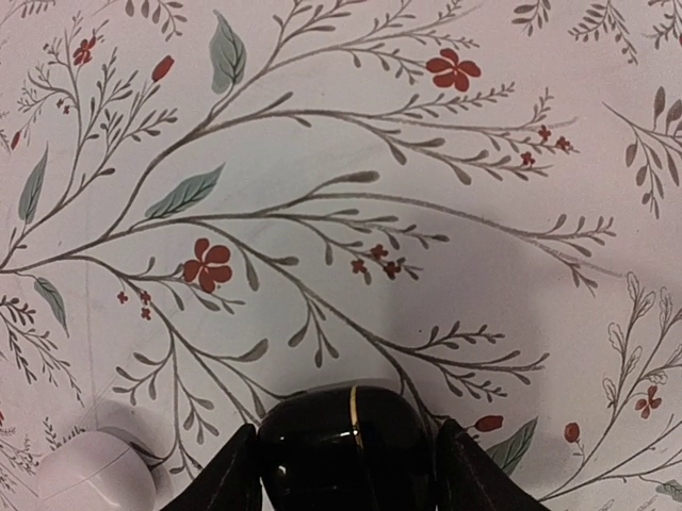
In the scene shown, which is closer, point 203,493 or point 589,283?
point 203,493

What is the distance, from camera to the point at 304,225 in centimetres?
9.7

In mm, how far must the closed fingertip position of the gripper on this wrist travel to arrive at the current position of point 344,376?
19

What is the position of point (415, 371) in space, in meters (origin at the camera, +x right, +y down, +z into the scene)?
(0.020, 0.032, 0.095)

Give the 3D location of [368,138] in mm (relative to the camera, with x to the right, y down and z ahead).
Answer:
(7, -31, 94)

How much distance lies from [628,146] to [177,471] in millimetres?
185

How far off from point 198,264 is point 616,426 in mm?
145

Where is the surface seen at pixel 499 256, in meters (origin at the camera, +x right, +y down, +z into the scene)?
(0.042, 0.001, 0.092)

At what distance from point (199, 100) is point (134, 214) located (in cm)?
4.1

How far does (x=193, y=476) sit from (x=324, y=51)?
14.4cm

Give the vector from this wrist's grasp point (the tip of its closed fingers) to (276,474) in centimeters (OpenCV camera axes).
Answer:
(-1.7, 0.1, -1.8)

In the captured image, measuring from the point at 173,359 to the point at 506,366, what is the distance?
100 mm

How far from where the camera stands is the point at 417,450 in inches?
2.97

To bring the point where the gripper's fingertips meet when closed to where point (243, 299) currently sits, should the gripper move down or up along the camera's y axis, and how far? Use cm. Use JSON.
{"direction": "up", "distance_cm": 3.9}

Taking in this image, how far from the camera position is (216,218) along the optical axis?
0.099 m

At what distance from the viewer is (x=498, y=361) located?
0.092 metres

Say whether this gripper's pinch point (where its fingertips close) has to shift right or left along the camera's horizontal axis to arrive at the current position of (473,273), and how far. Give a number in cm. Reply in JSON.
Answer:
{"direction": "right", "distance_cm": 3.4}

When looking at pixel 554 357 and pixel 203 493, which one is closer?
pixel 203 493

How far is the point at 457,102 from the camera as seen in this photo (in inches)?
3.60

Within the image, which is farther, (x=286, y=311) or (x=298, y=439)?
(x=286, y=311)

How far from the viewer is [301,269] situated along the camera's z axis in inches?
3.82

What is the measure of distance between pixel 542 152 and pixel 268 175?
7.8cm

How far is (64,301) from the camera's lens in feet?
0.349

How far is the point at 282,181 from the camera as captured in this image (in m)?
0.097

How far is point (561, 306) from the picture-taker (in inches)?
3.54
